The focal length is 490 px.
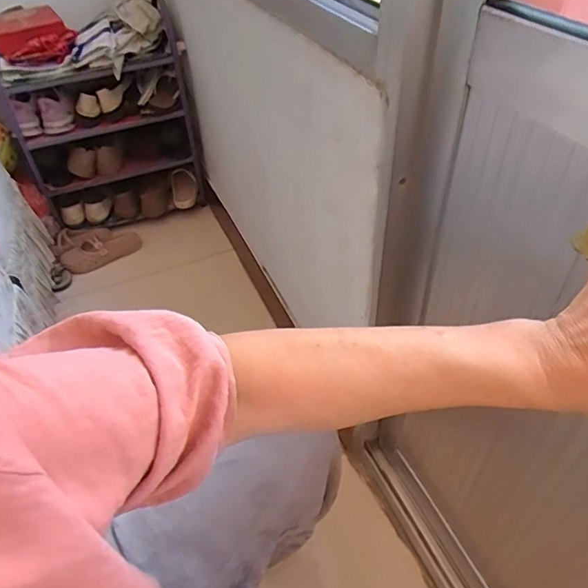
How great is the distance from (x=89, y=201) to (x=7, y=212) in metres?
0.505

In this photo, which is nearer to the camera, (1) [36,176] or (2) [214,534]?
(2) [214,534]

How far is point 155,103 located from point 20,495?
176.3 cm

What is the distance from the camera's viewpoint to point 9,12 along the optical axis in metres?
1.799

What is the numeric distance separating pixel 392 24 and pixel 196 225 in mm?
1373

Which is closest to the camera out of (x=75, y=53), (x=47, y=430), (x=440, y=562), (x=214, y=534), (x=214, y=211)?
(x=47, y=430)

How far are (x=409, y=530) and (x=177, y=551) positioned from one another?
1.961 feet

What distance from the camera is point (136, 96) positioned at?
1.792 meters

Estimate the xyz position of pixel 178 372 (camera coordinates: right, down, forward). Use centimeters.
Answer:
(-6.7, 4.6, 28.2)

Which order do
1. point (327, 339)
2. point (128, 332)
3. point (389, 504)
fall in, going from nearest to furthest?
point (128, 332)
point (327, 339)
point (389, 504)

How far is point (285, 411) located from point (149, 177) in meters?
1.676

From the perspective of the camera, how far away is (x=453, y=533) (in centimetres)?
84.9

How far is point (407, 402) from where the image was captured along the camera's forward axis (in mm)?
317

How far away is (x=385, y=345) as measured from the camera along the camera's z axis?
0.319m

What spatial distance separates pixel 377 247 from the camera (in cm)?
69.0

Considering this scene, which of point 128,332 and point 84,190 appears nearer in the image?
point 128,332

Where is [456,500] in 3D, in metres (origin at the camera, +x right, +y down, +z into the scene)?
(0.266, 0.337, 0.798)

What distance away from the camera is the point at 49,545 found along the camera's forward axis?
0.186 metres

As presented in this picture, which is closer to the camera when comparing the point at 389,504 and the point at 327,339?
the point at 327,339

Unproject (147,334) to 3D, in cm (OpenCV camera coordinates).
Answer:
(-8.6, 2.4, 28.6)

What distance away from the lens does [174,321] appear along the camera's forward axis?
30.8 cm

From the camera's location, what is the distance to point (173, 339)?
0.296 m

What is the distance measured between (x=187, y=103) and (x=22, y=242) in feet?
2.853
